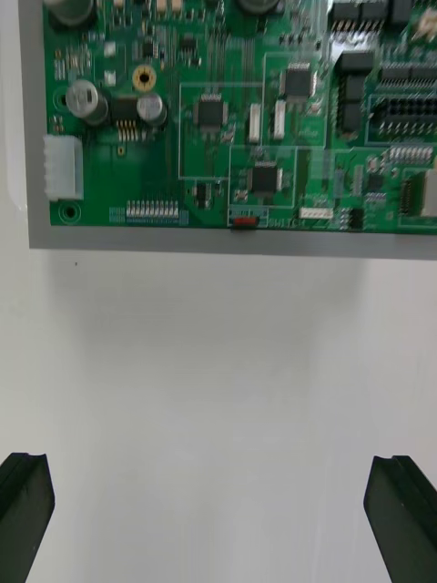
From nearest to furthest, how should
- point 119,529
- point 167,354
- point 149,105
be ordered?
1. point 149,105
2. point 167,354
3. point 119,529

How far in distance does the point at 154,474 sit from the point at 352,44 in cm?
33.6

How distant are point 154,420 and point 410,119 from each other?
11.14 inches

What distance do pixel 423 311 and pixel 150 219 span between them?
0.238 metres

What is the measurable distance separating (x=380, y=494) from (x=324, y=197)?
10.5 cm

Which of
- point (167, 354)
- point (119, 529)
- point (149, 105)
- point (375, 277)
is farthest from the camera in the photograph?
point (119, 529)

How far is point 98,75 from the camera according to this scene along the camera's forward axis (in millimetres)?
143

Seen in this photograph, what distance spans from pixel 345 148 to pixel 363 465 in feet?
0.897

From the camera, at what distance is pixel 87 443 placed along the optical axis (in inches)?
12.66

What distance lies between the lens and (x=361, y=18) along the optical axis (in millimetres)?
131

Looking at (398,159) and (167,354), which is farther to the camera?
(167,354)

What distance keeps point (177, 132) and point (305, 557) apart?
362 mm

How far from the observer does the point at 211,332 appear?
300mm

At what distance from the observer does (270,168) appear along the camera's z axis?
14.3 centimetres

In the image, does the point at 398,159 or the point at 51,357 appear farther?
the point at 51,357

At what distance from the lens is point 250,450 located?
12.24 inches

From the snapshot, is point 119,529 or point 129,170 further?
point 119,529

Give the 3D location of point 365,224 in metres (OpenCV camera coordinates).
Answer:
(0.062, -0.028, 0.144)

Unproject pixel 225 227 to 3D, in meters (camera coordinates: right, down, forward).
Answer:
(0.005, -0.027, 0.148)

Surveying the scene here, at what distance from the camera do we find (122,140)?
146 mm

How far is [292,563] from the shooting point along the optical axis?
32.0 centimetres

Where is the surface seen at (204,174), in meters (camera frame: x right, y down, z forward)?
(-0.004, -0.048, 0.146)

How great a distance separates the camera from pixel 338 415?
300 mm
